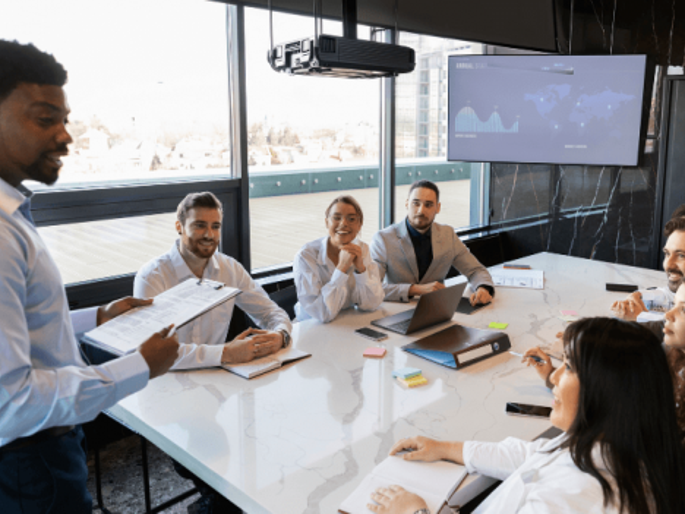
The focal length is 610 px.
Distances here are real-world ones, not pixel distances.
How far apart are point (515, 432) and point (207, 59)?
109 inches

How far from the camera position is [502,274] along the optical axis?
3568 millimetres

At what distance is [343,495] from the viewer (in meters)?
1.43

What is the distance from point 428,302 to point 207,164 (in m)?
1.78

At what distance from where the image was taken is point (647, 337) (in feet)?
3.74

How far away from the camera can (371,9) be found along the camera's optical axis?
4.10m

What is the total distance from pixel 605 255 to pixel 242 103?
342 cm

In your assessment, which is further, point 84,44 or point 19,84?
point 84,44

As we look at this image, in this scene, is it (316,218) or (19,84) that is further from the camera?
(316,218)

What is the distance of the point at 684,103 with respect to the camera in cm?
467

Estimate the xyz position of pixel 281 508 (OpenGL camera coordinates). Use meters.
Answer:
(-0.14, -0.57, -1.39)

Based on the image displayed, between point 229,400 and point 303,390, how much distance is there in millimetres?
243

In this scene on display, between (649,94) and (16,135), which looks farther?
(649,94)

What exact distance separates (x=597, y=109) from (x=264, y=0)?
2632 mm

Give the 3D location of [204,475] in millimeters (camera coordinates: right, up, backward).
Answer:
(-353, -558, -1579)

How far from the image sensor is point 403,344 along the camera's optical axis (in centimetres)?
244

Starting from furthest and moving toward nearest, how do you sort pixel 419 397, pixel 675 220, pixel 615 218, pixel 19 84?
1. pixel 615 218
2. pixel 675 220
3. pixel 419 397
4. pixel 19 84

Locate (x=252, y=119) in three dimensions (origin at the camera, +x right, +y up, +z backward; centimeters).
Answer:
(-55, 85, -379)

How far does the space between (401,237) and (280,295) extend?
0.84 m

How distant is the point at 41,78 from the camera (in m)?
1.22

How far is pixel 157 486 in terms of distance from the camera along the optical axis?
9.58 feet

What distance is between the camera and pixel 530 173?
218 inches

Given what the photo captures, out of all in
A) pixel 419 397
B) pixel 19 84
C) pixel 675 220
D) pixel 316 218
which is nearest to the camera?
pixel 19 84
